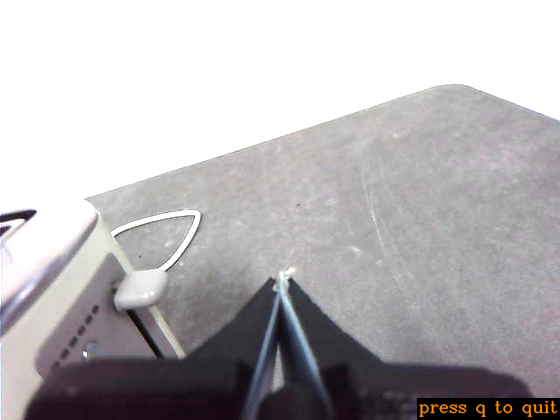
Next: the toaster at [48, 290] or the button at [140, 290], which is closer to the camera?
The toaster is closer.
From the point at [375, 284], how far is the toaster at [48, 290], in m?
Just about 0.272 m.
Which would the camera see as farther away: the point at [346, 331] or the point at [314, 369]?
Farther: the point at [346, 331]
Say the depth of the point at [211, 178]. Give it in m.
Around 0.691 m.
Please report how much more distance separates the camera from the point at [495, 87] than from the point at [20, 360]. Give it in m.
Approximately 0.616 m.
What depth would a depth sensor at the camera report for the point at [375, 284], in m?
Depth: 0.376 m.
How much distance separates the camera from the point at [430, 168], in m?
It's roughly 0.524 m from the lens.
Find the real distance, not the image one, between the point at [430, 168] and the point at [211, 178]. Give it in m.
About 0.364 m.
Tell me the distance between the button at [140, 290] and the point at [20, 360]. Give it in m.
Estimated: 0.071 m.
